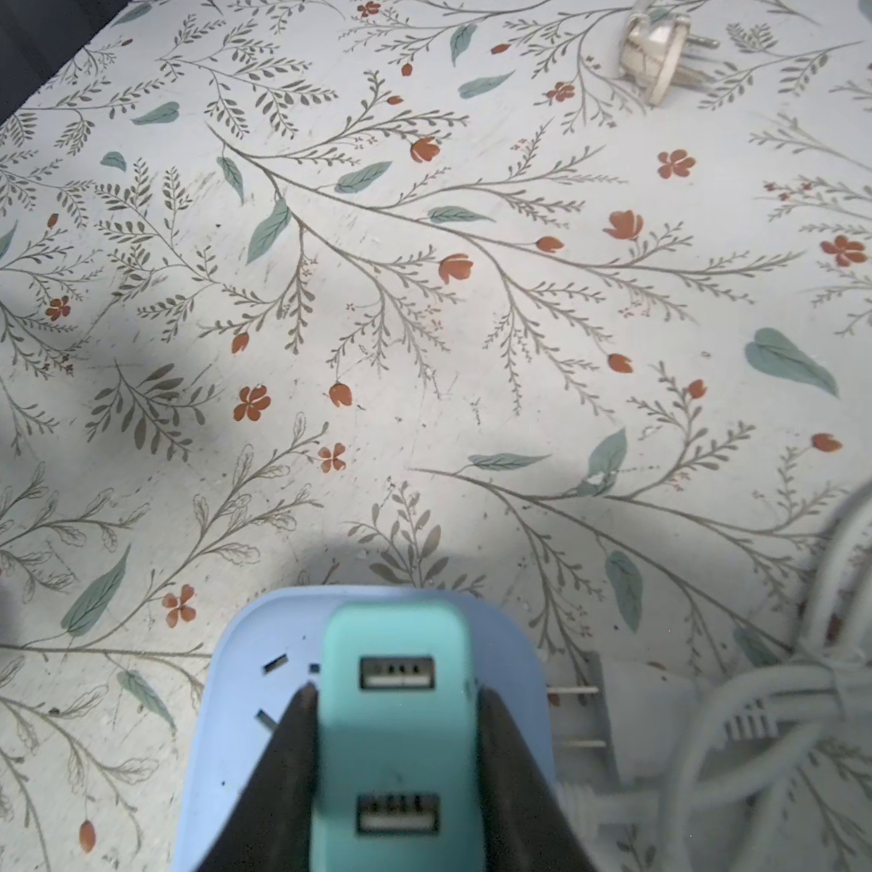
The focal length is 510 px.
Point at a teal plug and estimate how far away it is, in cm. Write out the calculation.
Pixel: (398, 832)
Edge pixels: (318, 745), (476, 745)
Span in the image = 476 - 318 = 158 px
Actual span ≈ 2.4 cm
Distance from the camera = focal length * actual span / span in the image = 510 * 2.4 / 158 = 7.7 cm
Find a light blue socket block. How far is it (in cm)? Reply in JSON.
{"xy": [278, 626], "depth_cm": 14.9}
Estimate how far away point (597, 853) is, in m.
0.140
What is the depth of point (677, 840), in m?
0.126
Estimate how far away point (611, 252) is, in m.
0.215
